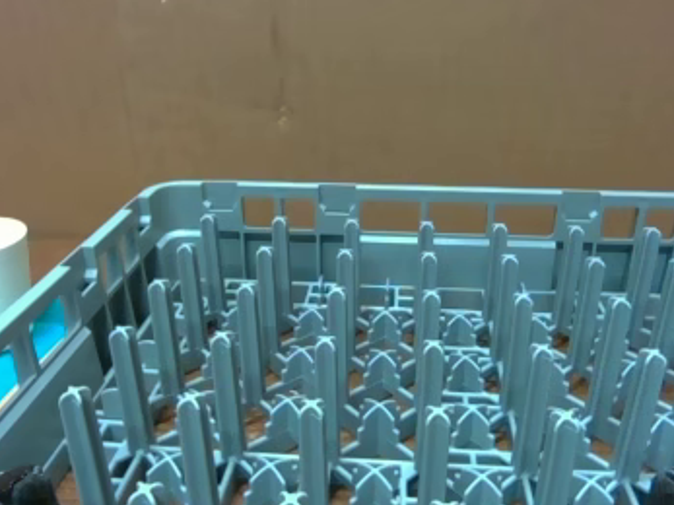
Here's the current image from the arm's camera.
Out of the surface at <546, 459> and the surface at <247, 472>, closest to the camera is the surface at <546, 459>.
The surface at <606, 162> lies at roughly 56.8cm from the camera.
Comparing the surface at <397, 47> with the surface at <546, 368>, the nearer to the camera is the surface at <546, 368>.
